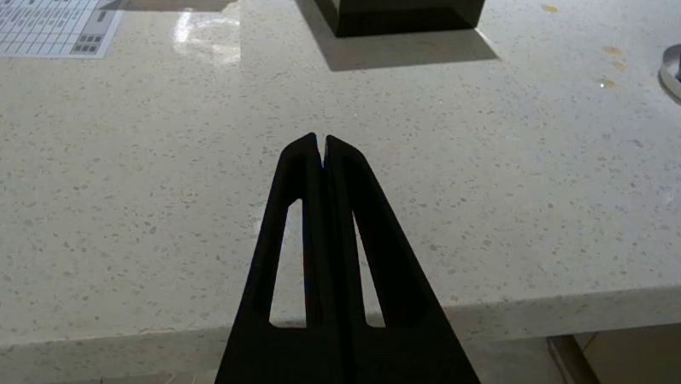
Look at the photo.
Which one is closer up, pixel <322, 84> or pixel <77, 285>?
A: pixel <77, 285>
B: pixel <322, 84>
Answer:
A
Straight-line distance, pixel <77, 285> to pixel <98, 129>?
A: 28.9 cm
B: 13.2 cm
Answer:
B
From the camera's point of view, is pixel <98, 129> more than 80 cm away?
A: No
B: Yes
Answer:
A
